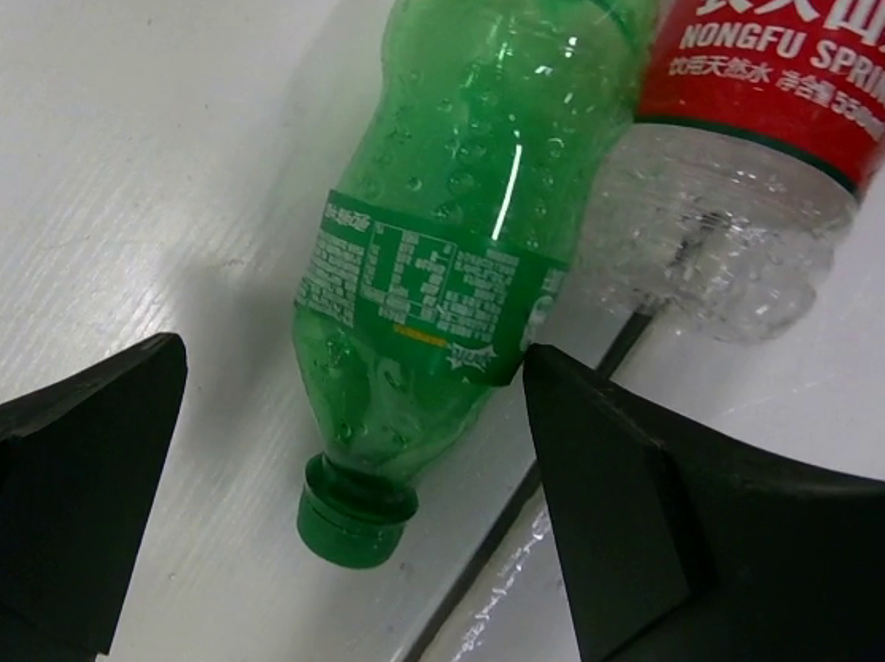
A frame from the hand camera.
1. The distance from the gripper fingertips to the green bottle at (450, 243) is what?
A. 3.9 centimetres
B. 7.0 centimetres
A
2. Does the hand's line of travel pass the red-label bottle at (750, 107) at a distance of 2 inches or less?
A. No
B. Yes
A
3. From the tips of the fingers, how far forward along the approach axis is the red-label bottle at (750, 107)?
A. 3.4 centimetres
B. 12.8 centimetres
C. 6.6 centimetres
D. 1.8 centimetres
A
